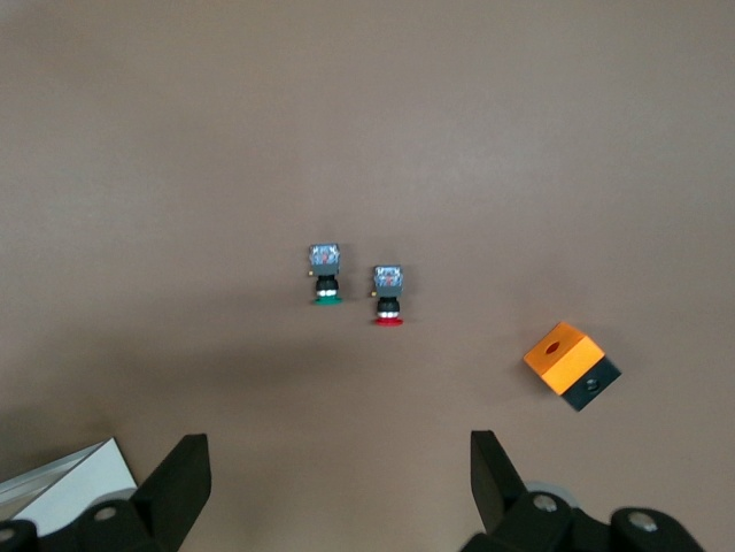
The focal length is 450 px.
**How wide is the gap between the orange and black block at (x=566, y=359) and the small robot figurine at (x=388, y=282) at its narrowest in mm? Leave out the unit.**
163

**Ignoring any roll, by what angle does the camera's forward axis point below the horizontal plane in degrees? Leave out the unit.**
81

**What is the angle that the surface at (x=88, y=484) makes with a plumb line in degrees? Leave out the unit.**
3

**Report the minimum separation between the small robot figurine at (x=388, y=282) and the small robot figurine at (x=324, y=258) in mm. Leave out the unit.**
43

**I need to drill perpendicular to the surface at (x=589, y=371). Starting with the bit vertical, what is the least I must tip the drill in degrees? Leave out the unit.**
6

